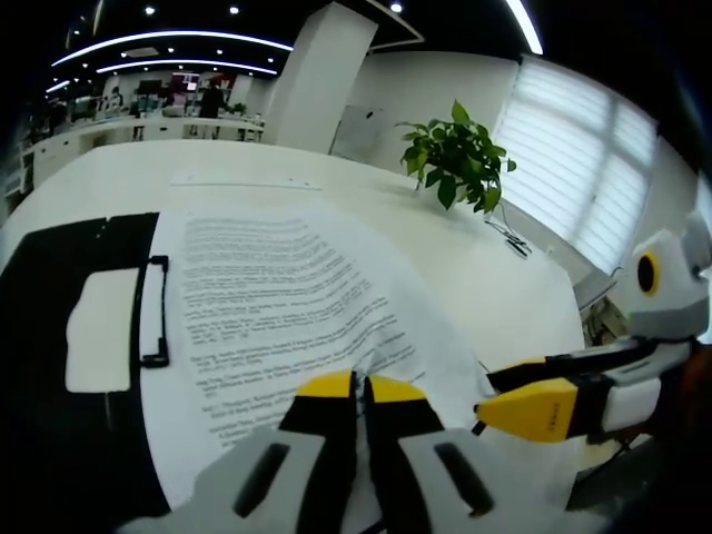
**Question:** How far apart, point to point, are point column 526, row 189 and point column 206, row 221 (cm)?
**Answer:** approx. 238.7 centimetres

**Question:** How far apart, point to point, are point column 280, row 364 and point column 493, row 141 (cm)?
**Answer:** approx. 259.7 centimetres

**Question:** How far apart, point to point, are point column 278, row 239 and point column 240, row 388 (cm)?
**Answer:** approx. 15.0 centimetres

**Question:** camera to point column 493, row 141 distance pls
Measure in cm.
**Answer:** approx. 184.6 centimetres

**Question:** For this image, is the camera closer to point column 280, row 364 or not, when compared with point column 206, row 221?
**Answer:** yes

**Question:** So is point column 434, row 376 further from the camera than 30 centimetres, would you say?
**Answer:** no

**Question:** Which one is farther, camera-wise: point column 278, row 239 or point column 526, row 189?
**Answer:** point column 526, row 189

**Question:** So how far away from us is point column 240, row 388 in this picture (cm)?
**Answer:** approx. 8.9 centimetres

